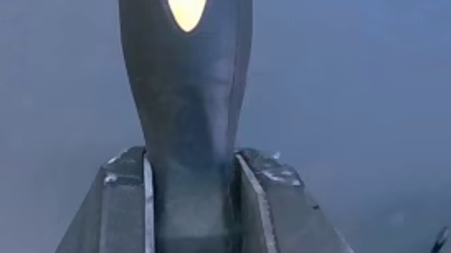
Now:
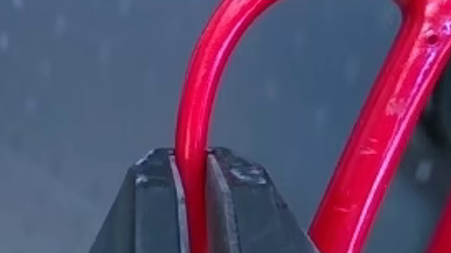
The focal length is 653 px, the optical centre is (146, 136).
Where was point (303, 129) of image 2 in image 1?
out of view
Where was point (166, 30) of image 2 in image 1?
out of view
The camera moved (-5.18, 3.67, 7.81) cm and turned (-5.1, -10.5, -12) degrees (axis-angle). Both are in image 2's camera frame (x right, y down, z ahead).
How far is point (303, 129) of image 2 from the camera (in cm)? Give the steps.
In image 1: out of view, so can't triangulate
Depth ~ 28.1 cm
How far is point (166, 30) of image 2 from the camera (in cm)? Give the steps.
In image 1: out of view, so can't triangulate
Depth ~ 28.4 cm
